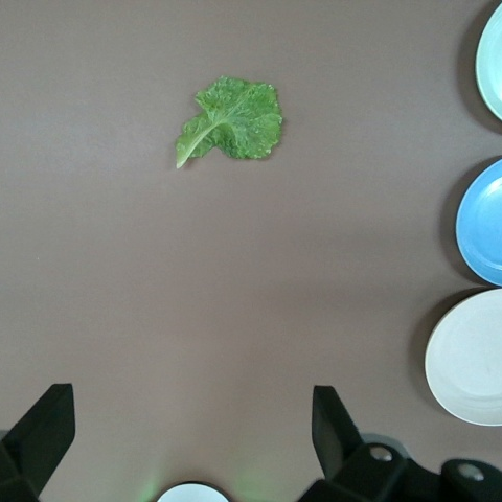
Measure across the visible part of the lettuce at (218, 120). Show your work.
True size ≈ 13.6 cm
Opposite edges: (185, 124), (280, 113)
Apparent size = √((280 − 185)² + (124 − 113)²) = 96 px
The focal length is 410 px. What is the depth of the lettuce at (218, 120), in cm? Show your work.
Depth = focal length × true size / apparent size = 410 × 13.6 / 96 = 58.1 cm
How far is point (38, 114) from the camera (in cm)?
59.7
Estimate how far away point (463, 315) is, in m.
0.61
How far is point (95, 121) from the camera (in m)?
0.60
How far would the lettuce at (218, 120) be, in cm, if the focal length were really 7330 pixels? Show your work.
Depth = focal length × true size / apparent size = 7330 × 13.6 / 96 = 1038.4 cm
